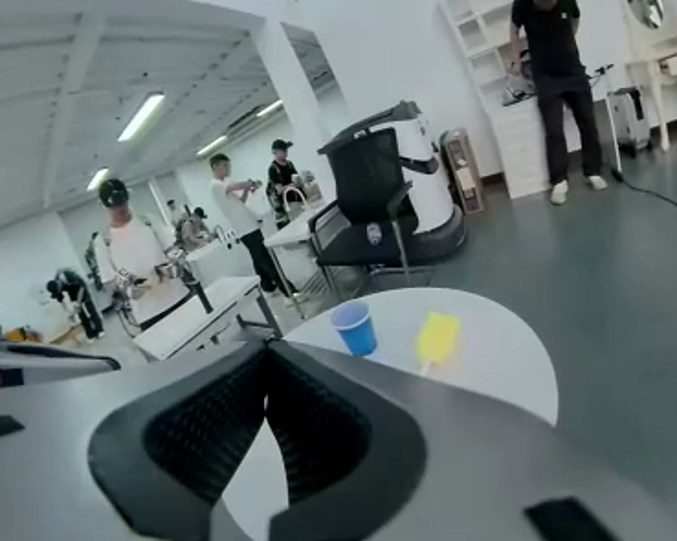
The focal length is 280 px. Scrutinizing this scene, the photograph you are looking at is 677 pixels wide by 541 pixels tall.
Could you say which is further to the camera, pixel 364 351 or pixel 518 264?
pixel 518 264

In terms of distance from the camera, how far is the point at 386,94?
257.7 cm

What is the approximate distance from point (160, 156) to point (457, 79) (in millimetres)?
4633

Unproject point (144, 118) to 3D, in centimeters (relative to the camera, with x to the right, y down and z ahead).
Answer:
(-218.4, -168.4, 230.6)

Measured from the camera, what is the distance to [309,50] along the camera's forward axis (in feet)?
11.052

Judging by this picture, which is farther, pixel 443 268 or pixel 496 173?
pixel 496 173

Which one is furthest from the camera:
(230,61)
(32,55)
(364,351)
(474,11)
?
(230,61)

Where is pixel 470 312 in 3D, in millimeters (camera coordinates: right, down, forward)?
(226, 77, 484)

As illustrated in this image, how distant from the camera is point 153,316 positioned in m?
1.467

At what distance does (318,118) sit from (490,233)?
1687mm

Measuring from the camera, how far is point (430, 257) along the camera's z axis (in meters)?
1.913

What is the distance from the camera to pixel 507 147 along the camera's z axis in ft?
6.745

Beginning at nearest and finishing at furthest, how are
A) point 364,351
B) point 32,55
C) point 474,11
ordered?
point 364,351, point 32,55, point 474,11

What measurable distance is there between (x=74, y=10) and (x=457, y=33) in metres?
2.936

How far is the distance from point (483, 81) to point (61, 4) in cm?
319.7

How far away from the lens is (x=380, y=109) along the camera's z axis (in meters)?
2.687

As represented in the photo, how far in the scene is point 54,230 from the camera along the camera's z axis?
338.8cm

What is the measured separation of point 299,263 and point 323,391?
10.238ft

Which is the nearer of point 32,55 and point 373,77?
point 32,55

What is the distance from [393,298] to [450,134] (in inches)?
89.45

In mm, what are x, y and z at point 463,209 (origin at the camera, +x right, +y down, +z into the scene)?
(1108, -488, 2391)

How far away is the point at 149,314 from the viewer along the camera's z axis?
4.818ft

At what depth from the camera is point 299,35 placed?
7.764ft
